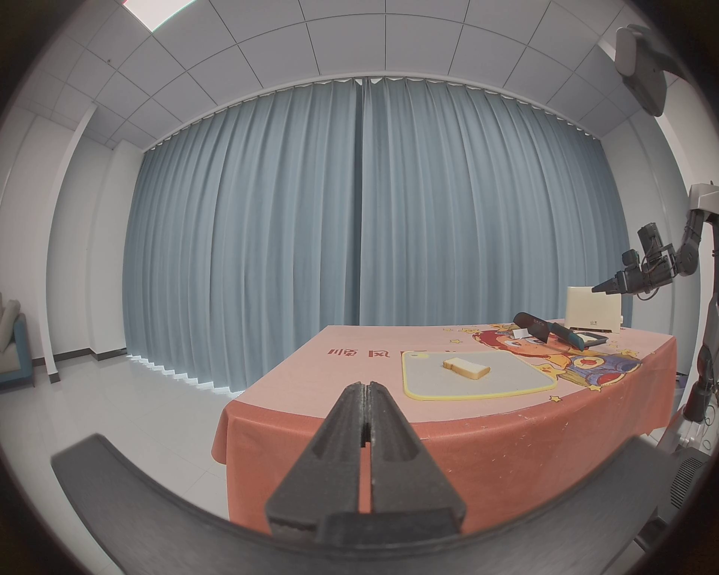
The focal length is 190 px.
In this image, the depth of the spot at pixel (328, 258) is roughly 1.27 m.
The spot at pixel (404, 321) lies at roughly 1.26 m from the camera.
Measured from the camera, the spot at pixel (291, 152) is 1.31 m away.
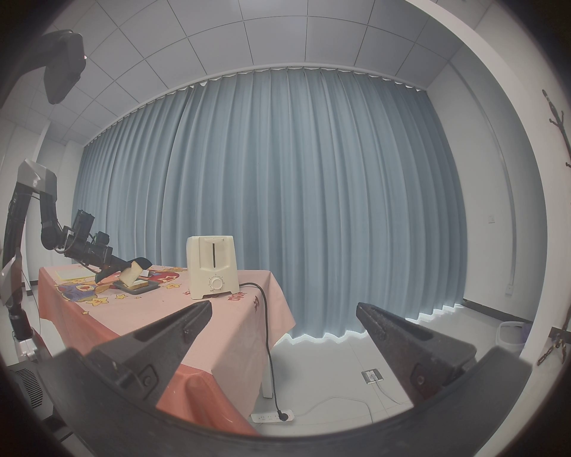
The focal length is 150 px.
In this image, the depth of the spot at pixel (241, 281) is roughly 0.51 m.
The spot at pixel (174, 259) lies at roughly 1.25 m from the camera.
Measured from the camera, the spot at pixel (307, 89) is 1.27 m away.
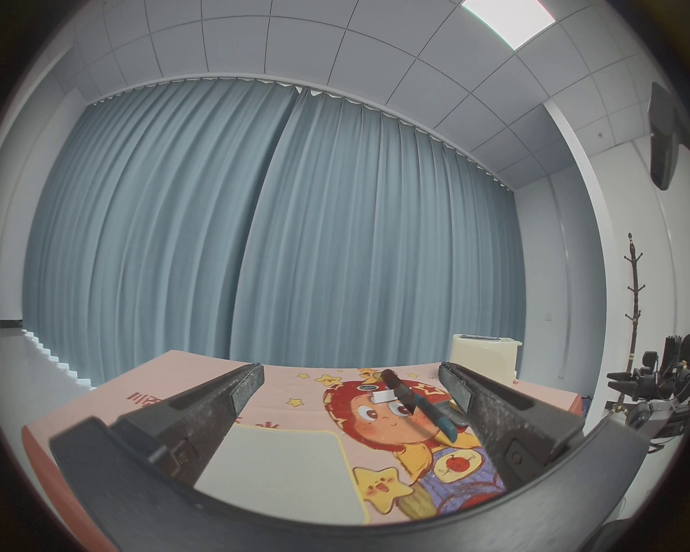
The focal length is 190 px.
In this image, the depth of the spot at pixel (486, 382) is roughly 0.06 m.
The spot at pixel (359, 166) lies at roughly 1.32 m from the camera.
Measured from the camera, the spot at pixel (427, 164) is 1.57 m away.
